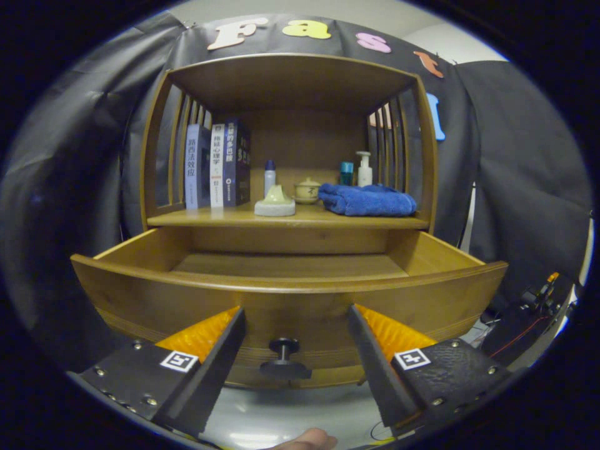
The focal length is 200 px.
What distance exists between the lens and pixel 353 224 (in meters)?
0.327

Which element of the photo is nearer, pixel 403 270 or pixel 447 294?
pixel 447 294

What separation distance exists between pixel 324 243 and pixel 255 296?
0.342 metres

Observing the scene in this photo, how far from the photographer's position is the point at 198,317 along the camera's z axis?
0.460ft

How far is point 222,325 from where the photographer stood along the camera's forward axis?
0.108m

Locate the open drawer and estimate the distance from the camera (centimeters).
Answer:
(289,294), 13.7 centimeters

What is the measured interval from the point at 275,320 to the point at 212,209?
1.202ft

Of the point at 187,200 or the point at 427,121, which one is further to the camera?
the point at 187,200

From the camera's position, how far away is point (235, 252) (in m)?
0.460

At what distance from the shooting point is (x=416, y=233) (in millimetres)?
344

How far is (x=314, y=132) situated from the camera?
2.041ft

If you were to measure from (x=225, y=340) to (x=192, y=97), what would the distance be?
59.9 centimetres

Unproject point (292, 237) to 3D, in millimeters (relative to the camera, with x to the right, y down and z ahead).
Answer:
(-18, 31, 458)

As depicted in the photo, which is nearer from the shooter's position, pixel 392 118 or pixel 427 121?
pixel 427 121

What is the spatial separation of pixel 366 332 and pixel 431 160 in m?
0.370

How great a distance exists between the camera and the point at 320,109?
1.866 feet

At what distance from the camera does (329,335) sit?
147 millimetres

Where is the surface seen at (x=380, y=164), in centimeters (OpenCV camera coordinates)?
(23.9, -20.9, 55.4)

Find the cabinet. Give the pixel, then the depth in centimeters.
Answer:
[289, 82], 37.6 centimeters
